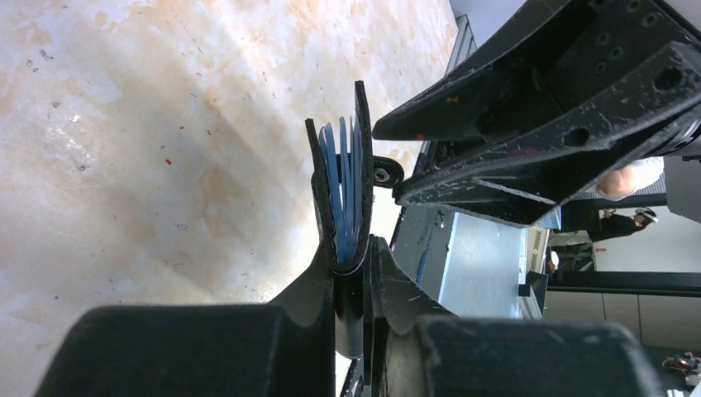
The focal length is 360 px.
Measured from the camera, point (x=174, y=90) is 18 centimetres away.
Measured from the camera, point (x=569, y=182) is 17 centimetres away.
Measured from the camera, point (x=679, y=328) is 343 centimetres away.
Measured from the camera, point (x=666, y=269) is 382 centimetres away.
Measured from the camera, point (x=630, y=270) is 401 centimetres away.
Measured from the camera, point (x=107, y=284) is 15 centimetres away.
